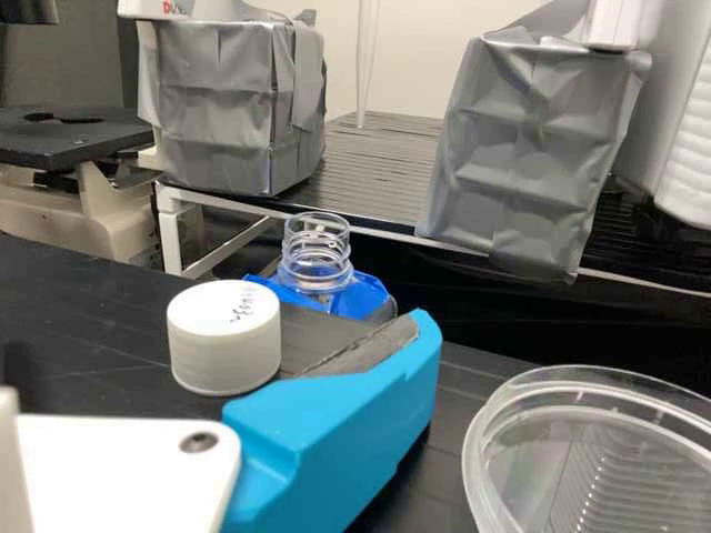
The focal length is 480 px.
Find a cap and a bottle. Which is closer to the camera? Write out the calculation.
Cap: at (224, 334), depth ≈ 16.3 cm
Bottle: at (317, 259), depth ≈ 25.6 cm
Comparison: 16.3 < 25.6
Closer to the camera: cap
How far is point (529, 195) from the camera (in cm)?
26.6
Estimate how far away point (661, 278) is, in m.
0.29
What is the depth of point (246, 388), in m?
0.18
